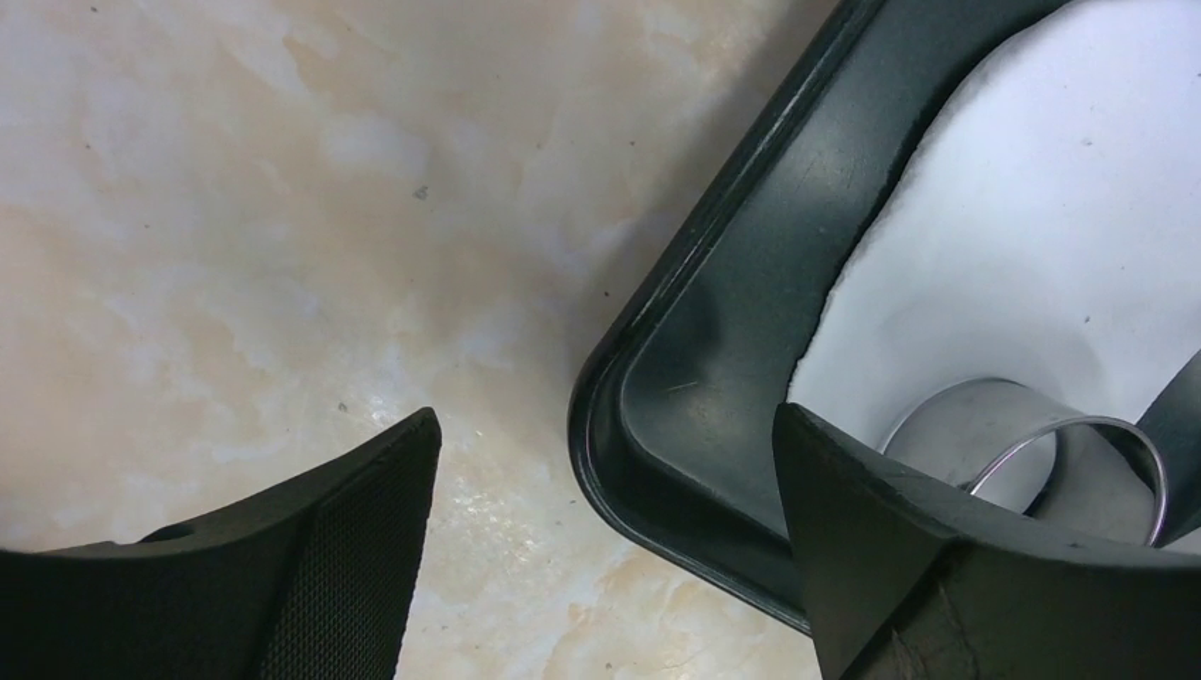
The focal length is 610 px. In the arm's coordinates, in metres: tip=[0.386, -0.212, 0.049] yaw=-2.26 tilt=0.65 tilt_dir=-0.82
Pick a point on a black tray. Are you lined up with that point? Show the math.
Black tray: at (681, 386)
Spot straight below the gripper: (603, 396)
Offset right in the picture ≈ 0.025 m
Offset up in the picture ≈ -0.002 m
Picture right, in the arm's axes = (cos(yaw), sin(yaw)) = (cos(-2.26), sin(-2.26)) = (-0.636, -0.772)
Picture up, in the arm's axes = (-sin(yaw), cos(yaw)) = (0.772, -0.636)
Move = offset right × picture right + offset up × picture up = 0.025 × (-0.636, -0.772) + (-0.002) × (0.772, -0.636) = (-0.017, -0.018) m
Target = tip + move = (0.386, -0.212) + (-0.017, -0.018) = (0.369, -0.230) m
Distance to move = √((-0.017)² + (-0.018)²) = 0.025 m
Lined up (within 0.02 m)? 0.025 ≥ 0.02, so no
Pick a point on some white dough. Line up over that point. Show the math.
White dough: at (1019, 279)
Spot straight below the gripper: (603, 396)
Offset right in the picture ≈ 0.125 m
Offset up in the picture ≈ 0.031 m
Picture right, in the arm's axes = (cos(yaw), sin(yaw)) = (cos(-2.26), sin(-2.26)) = (-0.636, -0.772)
Picture up, in the arm's axes = (-sin(yaw), cos(yaw)) = (0.772, -0.636)
Move = offset right × picture right + offset up × picture up = 0.125 × (-0.636, -0.772) + 0.031 × (0.772, -0.636) = (-0.056, -0.116) m
Target = tip + move = (0.386, -0.212) + (-0.056, -0.116) = (0.330, -0.328) m
Distance to move = √((-0.056)² + (-0.116)²) = 0.129 m
Lined up before moving (within 0.02 m)? 0.129 ≥ 0.02, so no
